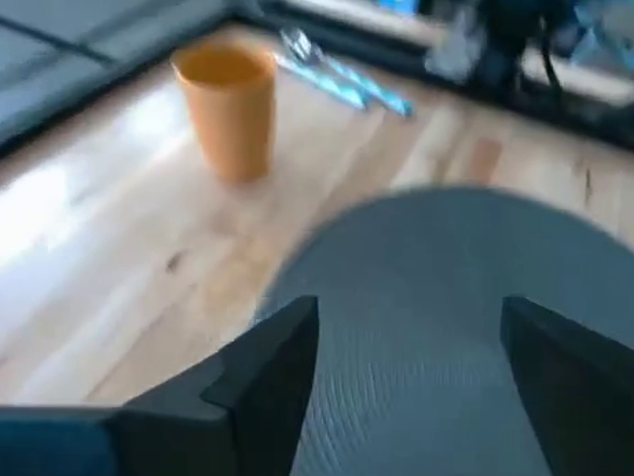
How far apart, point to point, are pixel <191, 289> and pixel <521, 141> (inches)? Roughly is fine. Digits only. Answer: 16
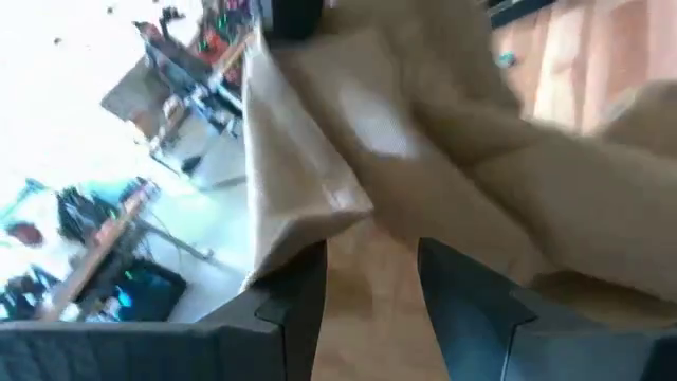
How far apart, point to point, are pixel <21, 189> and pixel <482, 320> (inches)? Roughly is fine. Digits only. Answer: 167
